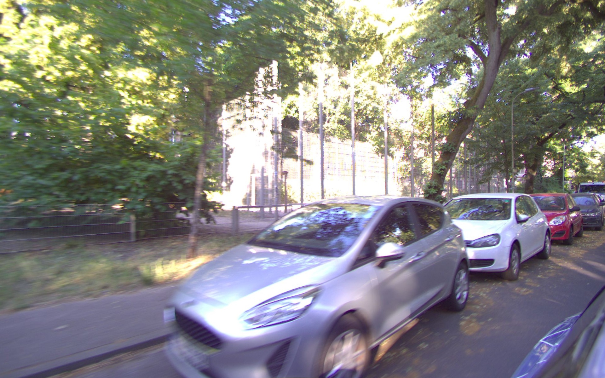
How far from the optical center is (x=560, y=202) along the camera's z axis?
31.6 ft

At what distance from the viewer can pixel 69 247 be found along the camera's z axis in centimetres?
620

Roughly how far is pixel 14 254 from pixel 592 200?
18473mm

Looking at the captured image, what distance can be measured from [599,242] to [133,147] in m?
13.1

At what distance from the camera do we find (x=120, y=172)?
23.6 ft

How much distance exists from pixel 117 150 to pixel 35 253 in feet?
9.23

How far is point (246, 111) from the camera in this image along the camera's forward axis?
6.70 m

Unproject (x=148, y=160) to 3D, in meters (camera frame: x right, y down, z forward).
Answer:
(-3.90, -0.63, 8.14)

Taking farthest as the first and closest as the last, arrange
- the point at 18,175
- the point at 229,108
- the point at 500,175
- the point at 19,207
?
the point at 500,175 → the point at 18,175 → the point at 19,207 → the point at 229,108

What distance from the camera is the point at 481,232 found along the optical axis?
530 centimetres

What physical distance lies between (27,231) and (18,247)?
1.02 meters

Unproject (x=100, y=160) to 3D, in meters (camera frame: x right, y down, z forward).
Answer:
(-4.58, -0.55, 7.24)

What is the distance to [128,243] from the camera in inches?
271

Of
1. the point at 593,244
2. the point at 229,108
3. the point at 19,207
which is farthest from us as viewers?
the point at 593,244

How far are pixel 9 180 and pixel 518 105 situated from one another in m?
28.9

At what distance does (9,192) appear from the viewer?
598cm

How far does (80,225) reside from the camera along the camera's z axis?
7479 millimetres

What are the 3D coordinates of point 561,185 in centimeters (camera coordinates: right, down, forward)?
(3081, -6, 3660)

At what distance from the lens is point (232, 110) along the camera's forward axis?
515 cm

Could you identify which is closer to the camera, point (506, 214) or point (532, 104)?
point (506, 214)

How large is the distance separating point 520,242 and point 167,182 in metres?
7.61

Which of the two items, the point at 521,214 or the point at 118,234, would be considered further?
the point at 118,234
